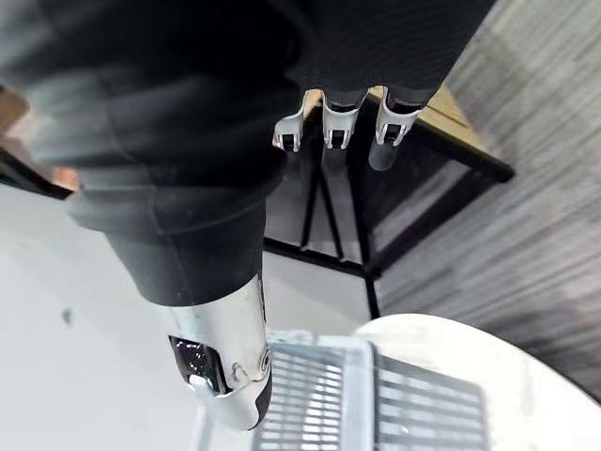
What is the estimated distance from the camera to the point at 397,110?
5.43 inches

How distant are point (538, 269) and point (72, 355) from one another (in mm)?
1122

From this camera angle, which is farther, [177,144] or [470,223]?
[470,223]

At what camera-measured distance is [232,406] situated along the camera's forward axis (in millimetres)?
79

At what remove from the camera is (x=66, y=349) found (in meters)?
0.681

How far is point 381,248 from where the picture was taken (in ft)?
3.908

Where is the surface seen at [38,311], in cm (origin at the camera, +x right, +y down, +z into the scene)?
(-64.0, 19.3, 70.8)

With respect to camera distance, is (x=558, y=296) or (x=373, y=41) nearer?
(x=373, y=41)

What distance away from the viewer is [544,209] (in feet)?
2.200

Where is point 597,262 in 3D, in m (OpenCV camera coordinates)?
(0.608, 0.055, 0.554)

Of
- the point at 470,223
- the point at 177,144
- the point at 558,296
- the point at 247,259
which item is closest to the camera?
the point at 177,144

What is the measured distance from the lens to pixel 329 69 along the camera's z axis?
67 mm

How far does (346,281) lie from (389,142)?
1069 mm

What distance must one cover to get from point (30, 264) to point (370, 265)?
3.734 ft

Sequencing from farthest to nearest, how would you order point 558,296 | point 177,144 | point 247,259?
point 558,296 > point 247,259 > point 177,144

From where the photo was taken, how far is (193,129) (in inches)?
1.94

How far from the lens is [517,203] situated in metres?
0.733

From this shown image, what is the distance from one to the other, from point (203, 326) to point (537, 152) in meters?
0.939

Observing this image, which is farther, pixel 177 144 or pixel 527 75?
pixel 527 75

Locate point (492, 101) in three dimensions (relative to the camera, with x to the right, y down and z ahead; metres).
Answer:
(0.616, -0.411, 0.873)

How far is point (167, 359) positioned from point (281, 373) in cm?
44.7

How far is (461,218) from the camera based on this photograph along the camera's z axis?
34.45 inches

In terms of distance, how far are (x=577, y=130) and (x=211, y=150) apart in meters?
0.923
